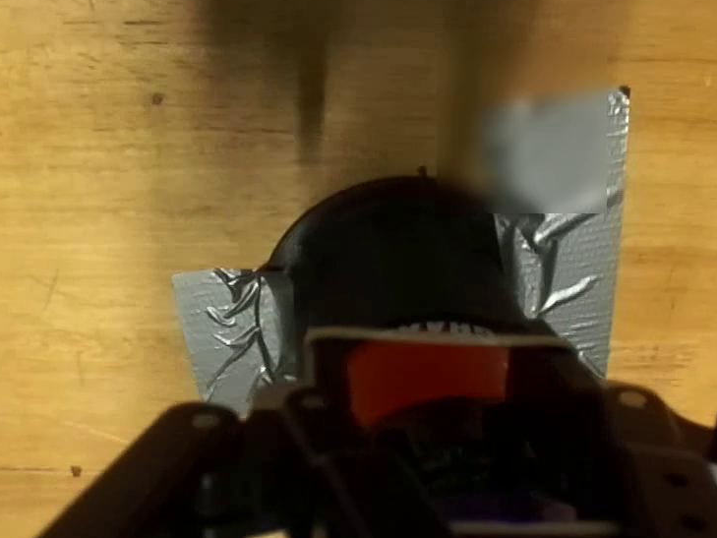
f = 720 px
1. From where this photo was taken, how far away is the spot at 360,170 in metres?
~0.253m
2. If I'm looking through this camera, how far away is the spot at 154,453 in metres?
~0.107m
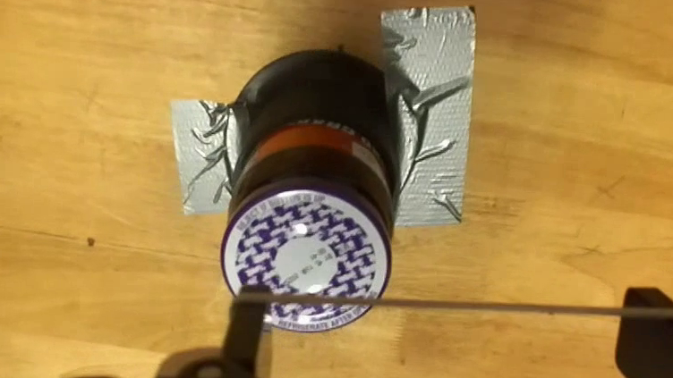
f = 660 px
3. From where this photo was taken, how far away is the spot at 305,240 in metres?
~0.250m
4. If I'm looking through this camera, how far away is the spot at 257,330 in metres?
~0.133m
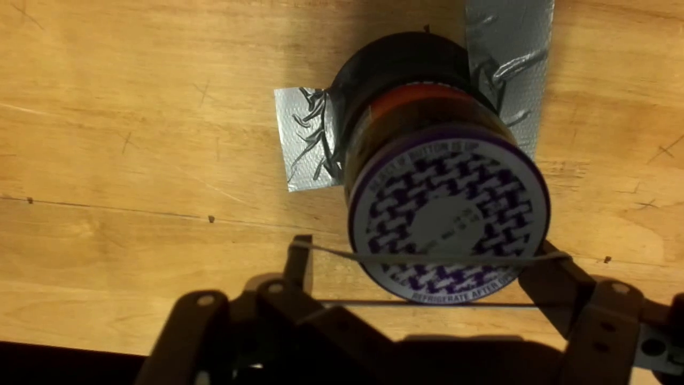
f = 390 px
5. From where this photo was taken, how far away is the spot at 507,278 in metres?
~0.139m
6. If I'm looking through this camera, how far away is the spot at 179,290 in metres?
~0.324m
